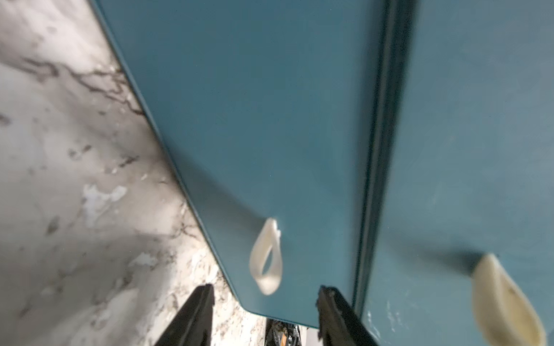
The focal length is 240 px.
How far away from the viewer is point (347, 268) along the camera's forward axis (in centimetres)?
10.6

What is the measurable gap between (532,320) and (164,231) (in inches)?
4.70

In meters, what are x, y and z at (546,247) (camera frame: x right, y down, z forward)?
(0.077, 0.020, 0.074)

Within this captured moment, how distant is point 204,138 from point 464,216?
0.265 ft

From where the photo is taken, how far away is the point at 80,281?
0.066 m

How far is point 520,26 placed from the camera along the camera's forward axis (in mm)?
44

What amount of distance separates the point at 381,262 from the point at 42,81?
0.375 feet

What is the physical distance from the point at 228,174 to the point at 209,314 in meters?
0.052

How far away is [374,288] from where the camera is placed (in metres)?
0.107

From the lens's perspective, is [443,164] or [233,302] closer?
[443,164]

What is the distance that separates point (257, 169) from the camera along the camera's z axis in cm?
8.2

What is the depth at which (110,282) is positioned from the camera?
7.5cm

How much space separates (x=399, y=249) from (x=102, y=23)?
0.112m

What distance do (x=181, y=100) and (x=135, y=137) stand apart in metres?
0.022

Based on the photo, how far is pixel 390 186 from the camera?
7.2cm

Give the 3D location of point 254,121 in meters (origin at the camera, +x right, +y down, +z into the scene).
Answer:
(-0.007, -0.014, 0.070)

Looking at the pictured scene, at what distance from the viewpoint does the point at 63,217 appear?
6.0 cm

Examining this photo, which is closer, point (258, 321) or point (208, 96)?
point (208, 96)

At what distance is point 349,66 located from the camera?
0.055 meters

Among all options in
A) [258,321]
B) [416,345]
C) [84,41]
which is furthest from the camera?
[258,321]

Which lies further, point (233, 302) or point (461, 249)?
point (233, 302)

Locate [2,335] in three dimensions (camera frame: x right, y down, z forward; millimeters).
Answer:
(-59, 32, 50)

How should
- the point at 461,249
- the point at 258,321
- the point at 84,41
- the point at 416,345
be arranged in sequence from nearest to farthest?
the point at 84,41, the point at 461,249, the point at 416,345, the point at 258,321
